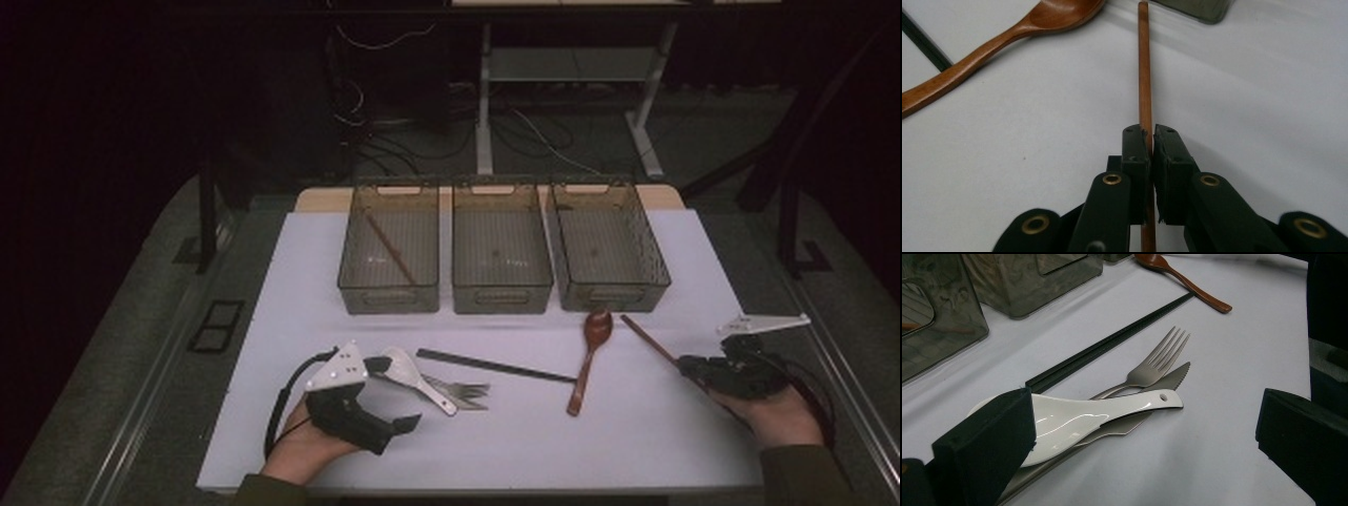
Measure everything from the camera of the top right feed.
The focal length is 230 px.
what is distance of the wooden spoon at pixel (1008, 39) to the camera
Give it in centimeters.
Maybe 15.6 cm.
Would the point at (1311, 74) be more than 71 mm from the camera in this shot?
yes
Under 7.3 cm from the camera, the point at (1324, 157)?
no
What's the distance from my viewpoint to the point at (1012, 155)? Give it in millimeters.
Its depth is about 130 mm.
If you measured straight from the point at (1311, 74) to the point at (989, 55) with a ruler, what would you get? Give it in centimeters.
Straight line: 20.6 cm.
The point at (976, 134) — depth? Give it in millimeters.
The point at (976, 134) sits about 139 mm away.
